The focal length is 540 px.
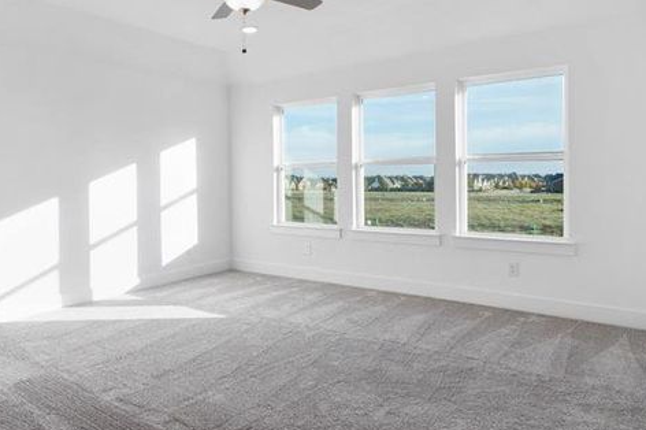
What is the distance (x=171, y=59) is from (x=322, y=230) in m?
2.59

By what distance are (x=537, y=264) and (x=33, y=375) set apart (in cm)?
409

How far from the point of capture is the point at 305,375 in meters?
3.40

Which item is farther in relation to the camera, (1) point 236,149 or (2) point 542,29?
(1) point 236,149

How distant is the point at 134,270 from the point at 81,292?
0.71 m

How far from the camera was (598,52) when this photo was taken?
463 centimetres

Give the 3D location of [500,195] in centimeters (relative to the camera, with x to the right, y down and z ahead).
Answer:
(156, -20, 528)

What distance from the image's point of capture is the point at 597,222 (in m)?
4.77

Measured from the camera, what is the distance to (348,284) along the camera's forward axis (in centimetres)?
604

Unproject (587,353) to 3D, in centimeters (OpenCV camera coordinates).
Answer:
(171, 91, 404)

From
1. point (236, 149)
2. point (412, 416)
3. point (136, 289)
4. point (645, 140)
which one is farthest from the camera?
point (236, 149)

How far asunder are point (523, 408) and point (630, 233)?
2.20 metres

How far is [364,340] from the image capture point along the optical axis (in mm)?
4148

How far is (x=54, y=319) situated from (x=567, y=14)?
4.99m

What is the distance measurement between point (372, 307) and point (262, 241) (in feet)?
6.76

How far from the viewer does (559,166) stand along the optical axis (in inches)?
196

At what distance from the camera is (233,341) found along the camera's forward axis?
4.01m

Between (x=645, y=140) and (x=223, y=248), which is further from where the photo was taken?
(x=223, y=248)

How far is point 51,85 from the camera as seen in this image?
4.64 m

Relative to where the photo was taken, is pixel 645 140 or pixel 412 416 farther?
pixel 645 140

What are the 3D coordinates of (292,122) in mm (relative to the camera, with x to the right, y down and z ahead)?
(-417, -1146, 6581)

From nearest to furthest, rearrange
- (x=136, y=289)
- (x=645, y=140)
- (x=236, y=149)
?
(x=645, y=140)
(x=136, y=289)
(x=236, y=149)

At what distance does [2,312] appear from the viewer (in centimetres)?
431
